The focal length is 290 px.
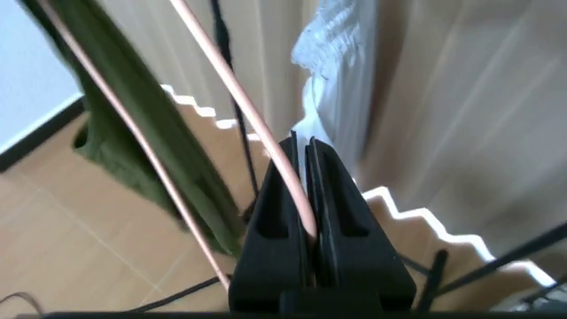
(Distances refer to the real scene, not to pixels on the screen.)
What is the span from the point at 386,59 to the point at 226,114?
87.2 cm

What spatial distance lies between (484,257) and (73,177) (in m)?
1.818

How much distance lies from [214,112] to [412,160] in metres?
0.941

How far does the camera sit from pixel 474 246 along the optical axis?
1.078 m

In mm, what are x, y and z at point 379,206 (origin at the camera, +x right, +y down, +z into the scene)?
(411, 185, 1201)

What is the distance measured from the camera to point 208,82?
124.9cm

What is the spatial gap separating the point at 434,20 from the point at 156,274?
4.001 ft

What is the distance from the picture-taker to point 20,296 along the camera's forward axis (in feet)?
3.653

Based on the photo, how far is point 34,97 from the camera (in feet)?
5.130

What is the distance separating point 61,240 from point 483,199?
1634 millimetres

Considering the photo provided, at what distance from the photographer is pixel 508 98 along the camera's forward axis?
62.3cm

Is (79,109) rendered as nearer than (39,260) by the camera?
No

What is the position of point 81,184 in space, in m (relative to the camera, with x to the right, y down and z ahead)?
(-0.960, 0.108, 1.355)

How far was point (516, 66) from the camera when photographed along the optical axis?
0.567 meters

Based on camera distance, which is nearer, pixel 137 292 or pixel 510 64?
pixel 510 64

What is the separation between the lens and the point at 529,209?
82.4cm

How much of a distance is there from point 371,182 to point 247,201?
54.9 centimetres

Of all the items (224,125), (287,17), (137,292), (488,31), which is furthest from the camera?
(224,125)

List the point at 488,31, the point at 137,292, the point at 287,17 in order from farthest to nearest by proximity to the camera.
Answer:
the point at 137,292 > the point at 287,17 > the point at 488,31

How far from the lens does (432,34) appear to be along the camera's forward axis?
60.5 centimetres

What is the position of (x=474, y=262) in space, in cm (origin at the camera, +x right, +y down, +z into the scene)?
(72.1, 37.6, 105.8)

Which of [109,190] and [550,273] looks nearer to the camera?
[550,273]

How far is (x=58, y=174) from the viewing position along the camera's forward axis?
139.5cm
